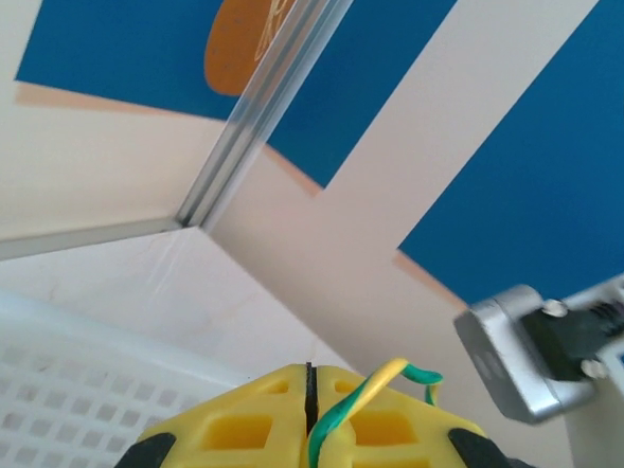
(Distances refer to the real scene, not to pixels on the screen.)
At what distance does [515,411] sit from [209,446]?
4.55 inches

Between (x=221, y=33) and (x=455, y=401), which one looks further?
(x=455, y=401)

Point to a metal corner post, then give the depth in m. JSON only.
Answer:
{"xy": [273, 85], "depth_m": 0.486}

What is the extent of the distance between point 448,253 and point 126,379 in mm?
366

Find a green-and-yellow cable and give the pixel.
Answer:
(345,405)

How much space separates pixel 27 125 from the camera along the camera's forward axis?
0.290 m

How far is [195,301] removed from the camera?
0.398 metres

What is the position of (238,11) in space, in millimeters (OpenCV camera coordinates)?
(-68, -209, 386)

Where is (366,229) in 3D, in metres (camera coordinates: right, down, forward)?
(0.063, -0.006, 0.487)

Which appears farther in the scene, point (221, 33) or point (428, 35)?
point (428, 35)

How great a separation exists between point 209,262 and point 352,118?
9.12 inches

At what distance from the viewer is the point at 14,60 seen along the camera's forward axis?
25.5cm

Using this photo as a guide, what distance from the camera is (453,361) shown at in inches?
18.42

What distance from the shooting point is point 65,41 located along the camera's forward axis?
27.3 centimetres

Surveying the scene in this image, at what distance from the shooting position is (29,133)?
296mm

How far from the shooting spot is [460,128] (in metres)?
0.440

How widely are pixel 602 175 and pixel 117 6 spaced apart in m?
0.441

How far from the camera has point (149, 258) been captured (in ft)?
1.346
